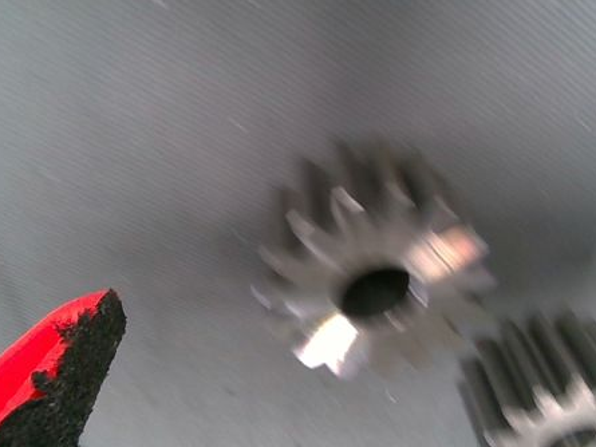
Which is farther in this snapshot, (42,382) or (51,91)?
(51,91)

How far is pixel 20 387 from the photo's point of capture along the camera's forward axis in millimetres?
71

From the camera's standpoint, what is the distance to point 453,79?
96 mm

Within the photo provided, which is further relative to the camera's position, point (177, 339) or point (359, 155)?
point (177, 339)

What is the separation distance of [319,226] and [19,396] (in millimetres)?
48

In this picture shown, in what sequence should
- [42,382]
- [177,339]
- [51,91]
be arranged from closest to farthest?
[42,382]
[51,91]
[177,339]

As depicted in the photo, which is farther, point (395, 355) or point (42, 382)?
point (395, 355)

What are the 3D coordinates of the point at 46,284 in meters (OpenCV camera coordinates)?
(-0.055, 0.013, 0.119)

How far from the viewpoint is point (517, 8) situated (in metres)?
0.089

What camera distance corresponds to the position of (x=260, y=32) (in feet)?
0.297

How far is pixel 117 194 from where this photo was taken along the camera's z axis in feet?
0.353

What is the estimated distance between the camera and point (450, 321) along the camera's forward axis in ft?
0.319

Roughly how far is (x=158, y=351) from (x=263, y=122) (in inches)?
2.59

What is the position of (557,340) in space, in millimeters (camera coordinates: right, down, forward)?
(63, 28, 123)

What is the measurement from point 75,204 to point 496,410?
103 millimetres

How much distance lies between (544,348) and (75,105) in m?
0.116

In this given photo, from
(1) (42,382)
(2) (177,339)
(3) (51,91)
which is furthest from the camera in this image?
(2) (177,339)

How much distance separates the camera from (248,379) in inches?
5.45

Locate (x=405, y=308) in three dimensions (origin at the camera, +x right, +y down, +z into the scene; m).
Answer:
(0.020, 0.015, 0.094)

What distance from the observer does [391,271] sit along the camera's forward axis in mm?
95

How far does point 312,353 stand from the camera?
0.100m

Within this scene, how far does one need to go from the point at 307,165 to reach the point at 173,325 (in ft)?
0.173

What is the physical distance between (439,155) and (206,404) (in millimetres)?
90
